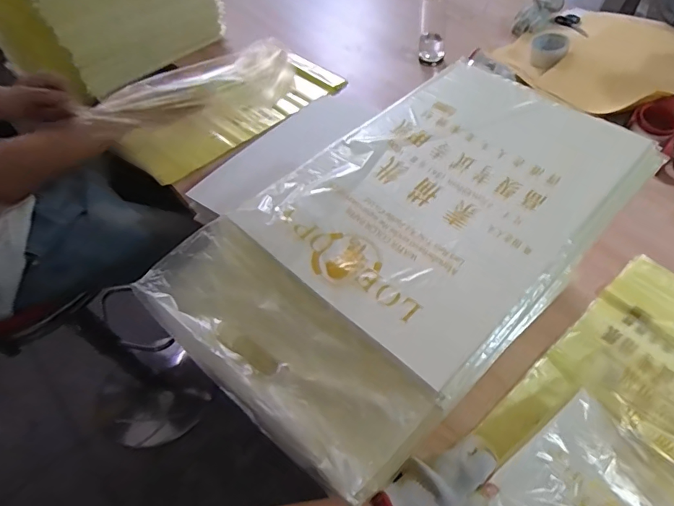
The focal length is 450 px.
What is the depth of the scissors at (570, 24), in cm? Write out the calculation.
Opposite edges: (552, 19), (587, 34)
Actual size parallel to the image plane ≈ 10.4 cm
Size in the image = sqrt((587 - 552)^2 + (34 - 19)^2) = 38 px
Distance = focal length * actual size / size in the image = 450 * 10.4 / 38 = 123.2 cm
